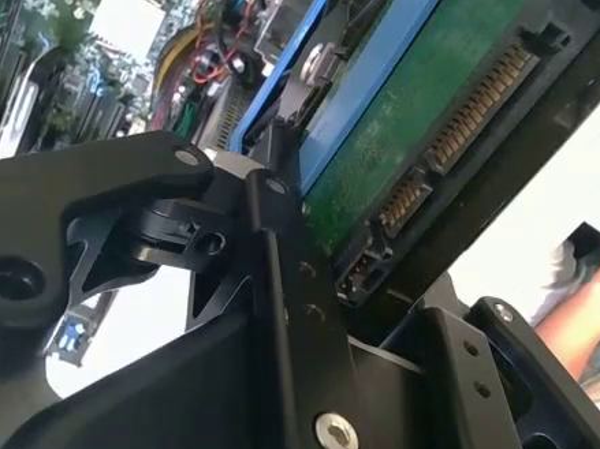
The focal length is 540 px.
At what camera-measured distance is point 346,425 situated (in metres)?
0.070

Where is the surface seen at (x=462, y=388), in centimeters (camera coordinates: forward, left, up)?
(8.9, -2.6, -2.6)

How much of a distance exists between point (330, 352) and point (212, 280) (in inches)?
1.63

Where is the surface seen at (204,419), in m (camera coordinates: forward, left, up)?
(0.070, 0.012, -0.025)

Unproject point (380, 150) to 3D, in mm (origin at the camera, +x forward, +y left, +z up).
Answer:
(117, -18, 16)

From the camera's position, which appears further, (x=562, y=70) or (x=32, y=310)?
(x=562, y=70)

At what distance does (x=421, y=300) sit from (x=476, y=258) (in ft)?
1.491

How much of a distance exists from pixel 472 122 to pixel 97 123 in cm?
40.8

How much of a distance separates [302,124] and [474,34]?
2.72 inches

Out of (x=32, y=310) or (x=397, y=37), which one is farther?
(x=397, y=37)

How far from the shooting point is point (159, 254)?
0.350ft

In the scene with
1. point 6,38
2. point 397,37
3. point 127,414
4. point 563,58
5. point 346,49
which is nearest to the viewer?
point 127,414

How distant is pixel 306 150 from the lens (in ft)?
0.479

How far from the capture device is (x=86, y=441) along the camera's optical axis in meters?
0.060

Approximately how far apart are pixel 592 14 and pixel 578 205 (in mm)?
482

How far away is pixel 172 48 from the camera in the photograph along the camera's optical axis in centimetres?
35.3

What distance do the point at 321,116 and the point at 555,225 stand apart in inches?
17.72

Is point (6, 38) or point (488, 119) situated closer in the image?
point (488, 119)

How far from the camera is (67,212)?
8.1 cm

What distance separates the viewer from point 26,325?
65 millimetres

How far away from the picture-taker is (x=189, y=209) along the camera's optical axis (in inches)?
4.11

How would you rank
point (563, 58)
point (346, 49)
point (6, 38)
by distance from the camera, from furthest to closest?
point (6, 38) → point (346, 49) → point (563, 58)

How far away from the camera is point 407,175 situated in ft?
0.351
